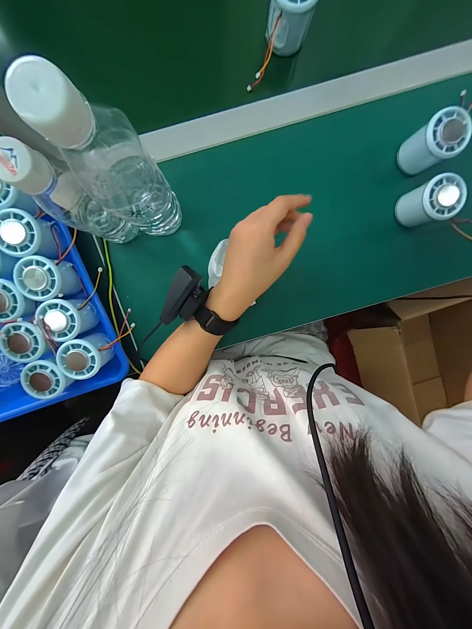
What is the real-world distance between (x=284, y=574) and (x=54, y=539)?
0.550 feet

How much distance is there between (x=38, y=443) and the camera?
0.691m

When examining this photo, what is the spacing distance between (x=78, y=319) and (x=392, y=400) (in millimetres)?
642

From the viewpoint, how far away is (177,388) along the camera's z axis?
306mm

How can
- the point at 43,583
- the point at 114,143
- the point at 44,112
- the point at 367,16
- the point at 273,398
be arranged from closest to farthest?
the point at 44,112 → the point at 43,583 → the point at 114,143 → the point at 273,398 → the point at 367,16

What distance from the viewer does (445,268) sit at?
44.1 cm

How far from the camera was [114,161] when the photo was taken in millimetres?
213

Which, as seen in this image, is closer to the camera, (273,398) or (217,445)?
(217,445)

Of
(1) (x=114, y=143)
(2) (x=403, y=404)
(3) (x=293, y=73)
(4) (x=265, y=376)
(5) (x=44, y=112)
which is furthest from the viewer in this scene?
(3) (x=293, y=73)

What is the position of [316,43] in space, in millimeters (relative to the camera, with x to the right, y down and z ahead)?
(495, -1665, 1342)

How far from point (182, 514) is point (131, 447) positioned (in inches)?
3.37

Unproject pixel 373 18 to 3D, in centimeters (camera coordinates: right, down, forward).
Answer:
(74.6, -160.9, 118.7)

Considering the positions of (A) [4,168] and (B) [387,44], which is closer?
(A) [4,168]

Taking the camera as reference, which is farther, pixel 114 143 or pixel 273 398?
pixel 273 398

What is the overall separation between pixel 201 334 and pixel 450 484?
0.876 feet

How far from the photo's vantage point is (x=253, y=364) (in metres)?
0.366

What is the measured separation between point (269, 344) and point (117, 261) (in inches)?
12.27

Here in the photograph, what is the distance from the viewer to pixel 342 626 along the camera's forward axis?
115 mm

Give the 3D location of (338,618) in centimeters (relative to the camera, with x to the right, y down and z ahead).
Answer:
(5.5, 16.3, 11.7)

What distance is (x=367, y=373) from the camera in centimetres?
53.8

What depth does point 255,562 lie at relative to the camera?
0.446 feet

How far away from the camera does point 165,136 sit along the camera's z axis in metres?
0.297

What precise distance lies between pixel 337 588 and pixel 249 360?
0.268m
